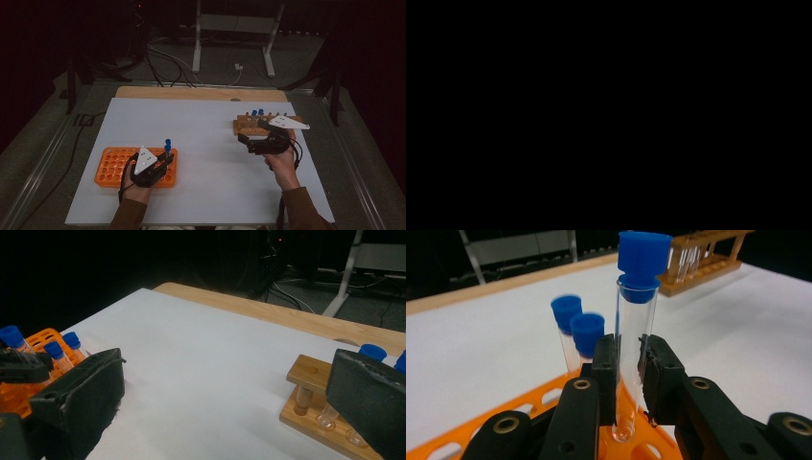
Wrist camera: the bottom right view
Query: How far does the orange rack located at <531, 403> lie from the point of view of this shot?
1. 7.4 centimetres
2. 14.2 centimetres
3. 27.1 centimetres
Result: 2
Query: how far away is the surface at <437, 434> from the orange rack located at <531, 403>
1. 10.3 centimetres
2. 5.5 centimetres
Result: 1
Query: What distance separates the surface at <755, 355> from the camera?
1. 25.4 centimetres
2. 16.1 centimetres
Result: 1
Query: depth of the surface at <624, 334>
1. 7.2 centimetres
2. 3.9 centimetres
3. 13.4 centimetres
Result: 1
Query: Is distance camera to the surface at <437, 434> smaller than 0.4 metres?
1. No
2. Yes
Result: 2
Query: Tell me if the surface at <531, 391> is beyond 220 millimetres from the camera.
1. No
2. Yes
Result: 1
